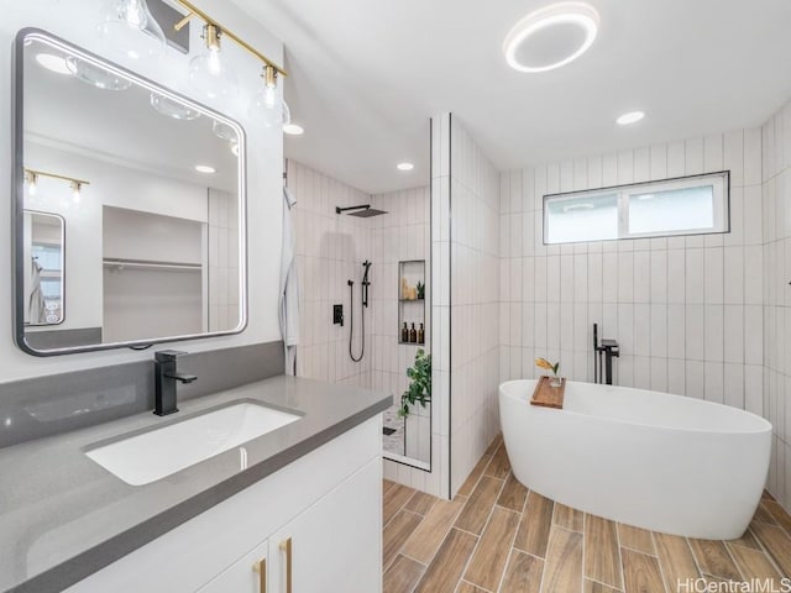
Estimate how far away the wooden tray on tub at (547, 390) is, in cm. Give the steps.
Edges: (530, 399), (563, 399)
Actual size ≈ 23.8 cm
Size in the image = 563 − 530 = 33 px
Focal length ≈ 340 px
Distance = focal length × actual size / size in the image = 340 × 23.8 / 33 = 245.2 cm
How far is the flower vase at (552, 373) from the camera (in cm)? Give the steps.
Edges: (539, 357), (561, 385)
Actual size ≈ 28.3 cm
Size in the image = √((561 − 539)² + (385 − 357)²) = 36 px
Distance = focal length × actual size / size in the image = 340 × 28.3 / 36 = 267.3 cm
